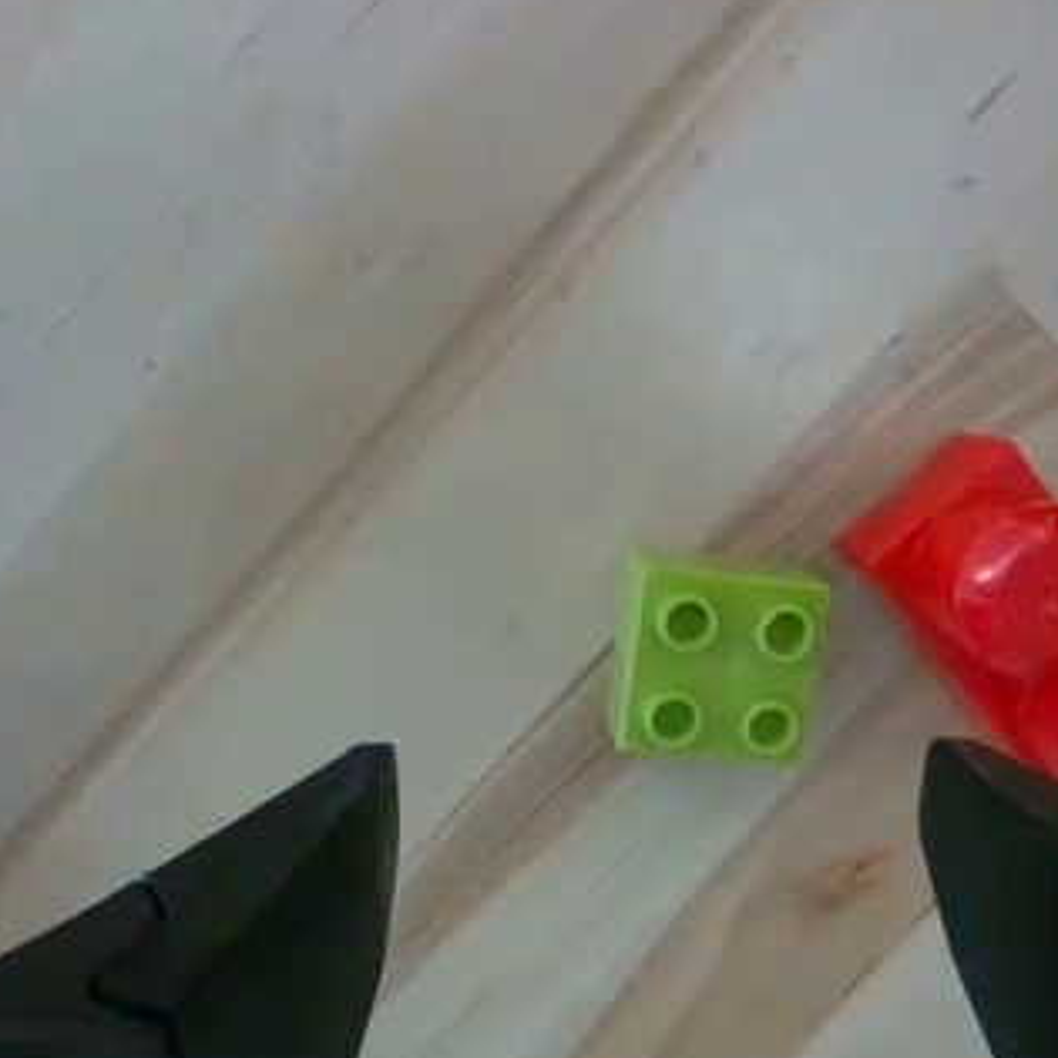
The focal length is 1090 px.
1. To stop the small green brick at (720, 663) from being pushed sideways into the red brick at (1032, 619), which side of the small green brick at (720, 663) should a stopper go on, left or right, as the camera sees it? Format: JSON
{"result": "right"}
2. Is the red brick at (1032, 619) less or more of a hazard to an arm working on the left side of the view than to one on the right? Format: JSON
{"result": "less"}
